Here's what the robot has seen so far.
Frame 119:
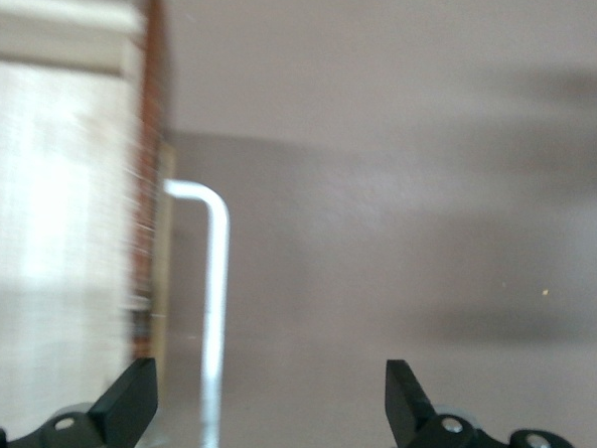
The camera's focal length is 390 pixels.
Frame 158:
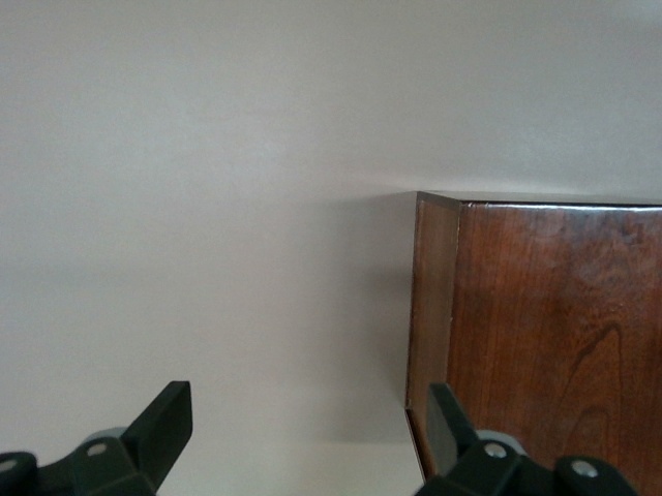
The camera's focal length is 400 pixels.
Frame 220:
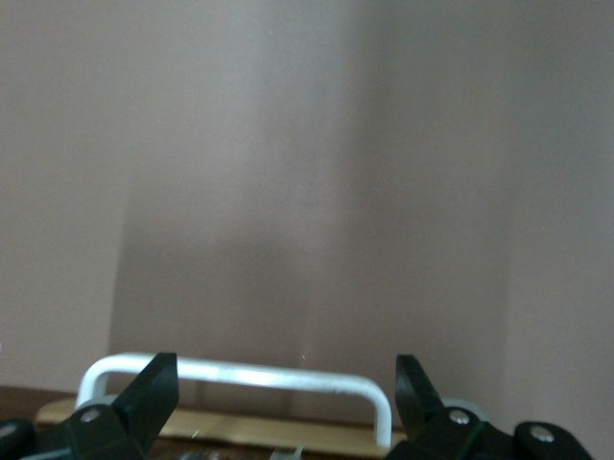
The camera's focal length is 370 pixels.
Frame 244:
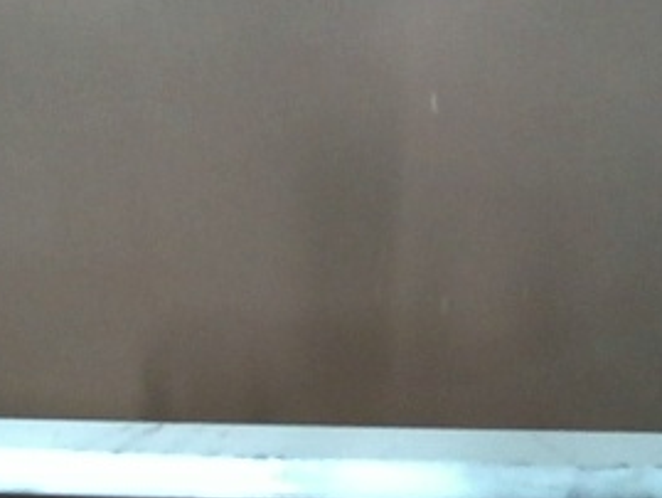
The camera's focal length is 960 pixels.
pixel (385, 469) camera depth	155 mm
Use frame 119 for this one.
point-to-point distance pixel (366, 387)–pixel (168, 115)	308 mm
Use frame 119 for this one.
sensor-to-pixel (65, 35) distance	198 mm
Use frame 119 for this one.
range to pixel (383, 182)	375 mm
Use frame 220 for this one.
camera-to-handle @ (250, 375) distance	211 mm
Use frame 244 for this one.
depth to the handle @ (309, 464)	155 mm
